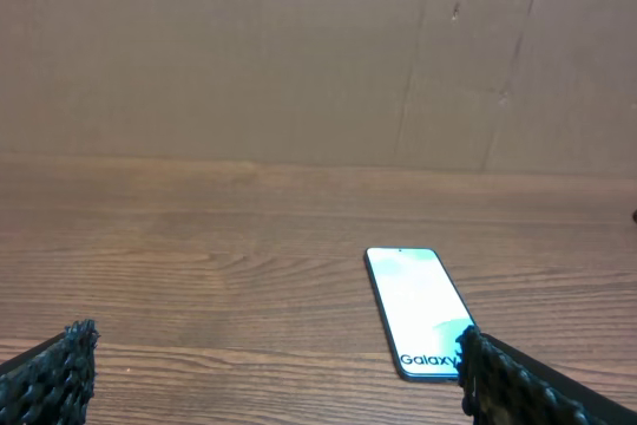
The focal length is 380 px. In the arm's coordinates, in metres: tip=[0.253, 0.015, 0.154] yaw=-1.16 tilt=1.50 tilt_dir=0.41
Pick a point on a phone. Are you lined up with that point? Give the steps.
Phone: at (426, 316)
Going straight down, the gripper lands: below the image
Gap right in the image ≈ 0.130 m
Gap up in the image ≈ 0.171 m
Image right, in the arm's axes = (cos(yaw), sin(yaw)) = (cos(-1.16), sin(-1.16)) = (0.399, -0.917)
Image up, in the arm's axes = (-sin(yaw), cos(yaw)) = (0.917, 0.399)
Move = gap right × image right + gap up × image up = 0.130 × (0.399, -0.917) + 0.171 × (0.917, 0.399) = (0.209, -0.051) m
Target = tip + move = (0.253, 0.015) + (0.209, -0.051) = (0.462, -0.036) m
Distance to move = √(0.209² + (-0.051)²) = 0.215 m
Lined up (within 0.02 m)? 0.215 ≥ 0.02, so no
